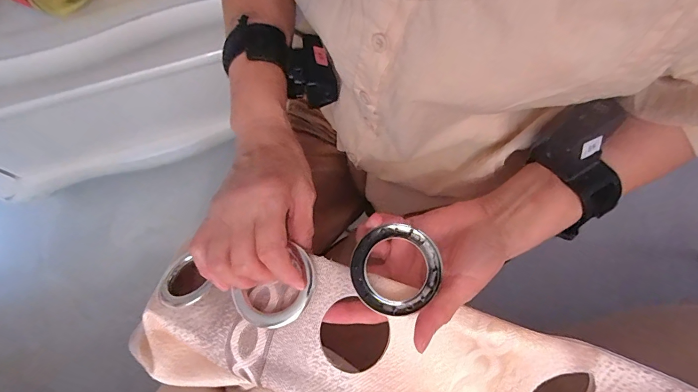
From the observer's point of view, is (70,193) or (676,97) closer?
(676,97)

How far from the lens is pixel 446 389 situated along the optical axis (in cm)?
28.2

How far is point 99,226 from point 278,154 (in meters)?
0.829

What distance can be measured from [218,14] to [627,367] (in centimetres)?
62.8

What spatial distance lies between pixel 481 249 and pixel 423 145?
4.34 inches

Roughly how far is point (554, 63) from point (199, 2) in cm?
49.8

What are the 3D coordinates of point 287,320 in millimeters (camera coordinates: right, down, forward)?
(-44, 88, 269)

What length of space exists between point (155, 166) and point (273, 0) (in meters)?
0.639

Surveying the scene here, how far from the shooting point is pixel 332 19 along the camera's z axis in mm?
244

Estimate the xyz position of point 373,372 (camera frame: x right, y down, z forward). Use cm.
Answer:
(1.8, 12.6, 27.1)

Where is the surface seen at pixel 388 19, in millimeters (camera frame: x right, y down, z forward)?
(23, -105, 225)

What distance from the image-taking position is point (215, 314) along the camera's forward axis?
0.948ft

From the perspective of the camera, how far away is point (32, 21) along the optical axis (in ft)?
1.646

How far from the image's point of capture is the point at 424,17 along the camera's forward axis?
212 millimetres

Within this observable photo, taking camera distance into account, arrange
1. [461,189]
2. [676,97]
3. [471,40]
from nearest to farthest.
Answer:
[471,40]
[676,97]
[461,189]

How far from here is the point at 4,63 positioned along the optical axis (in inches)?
19.46

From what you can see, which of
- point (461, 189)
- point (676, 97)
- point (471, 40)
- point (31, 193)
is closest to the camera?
point (471, 40)

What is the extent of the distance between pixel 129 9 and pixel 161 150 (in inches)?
13.57

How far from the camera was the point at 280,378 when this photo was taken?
0.265 metres

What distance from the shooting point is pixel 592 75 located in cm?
20.1

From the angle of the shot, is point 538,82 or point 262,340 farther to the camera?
point 262,340

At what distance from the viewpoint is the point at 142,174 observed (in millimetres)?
857
